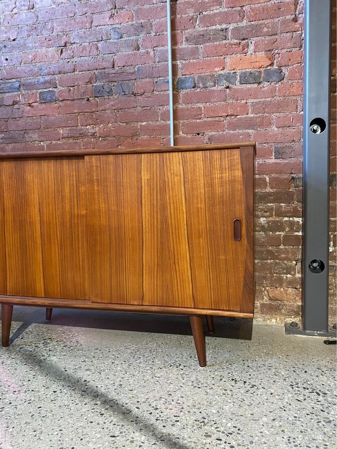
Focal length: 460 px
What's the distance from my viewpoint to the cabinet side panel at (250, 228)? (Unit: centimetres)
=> around 147.0 centimetres
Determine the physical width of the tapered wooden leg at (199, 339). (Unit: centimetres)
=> around 3.5 centimetres
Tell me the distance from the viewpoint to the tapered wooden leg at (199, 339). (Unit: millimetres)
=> around 1599 millimetres
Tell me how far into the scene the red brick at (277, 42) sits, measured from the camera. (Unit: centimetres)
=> around 181.4 centimetres
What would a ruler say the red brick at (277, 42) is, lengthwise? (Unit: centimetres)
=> around 19.2 centimetres
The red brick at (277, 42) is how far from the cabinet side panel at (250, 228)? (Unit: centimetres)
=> around 82.6 centimetres
